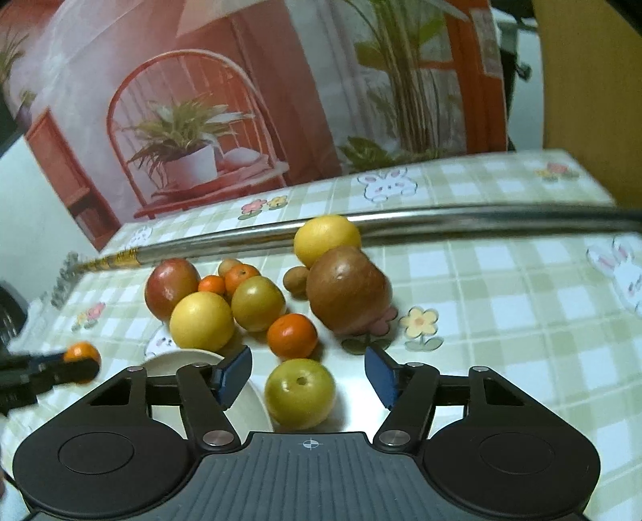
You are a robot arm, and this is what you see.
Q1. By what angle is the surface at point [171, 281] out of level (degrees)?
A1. 35°

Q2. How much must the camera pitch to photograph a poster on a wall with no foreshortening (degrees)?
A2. 39°

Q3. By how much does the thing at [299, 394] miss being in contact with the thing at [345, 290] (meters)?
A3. 0.033 m

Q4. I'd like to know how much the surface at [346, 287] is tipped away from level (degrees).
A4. 38°

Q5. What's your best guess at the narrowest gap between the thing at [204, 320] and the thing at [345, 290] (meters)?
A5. 0.072 m

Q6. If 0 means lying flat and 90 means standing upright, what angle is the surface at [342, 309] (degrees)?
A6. 65°

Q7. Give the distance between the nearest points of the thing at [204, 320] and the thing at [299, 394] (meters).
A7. 0.075 m

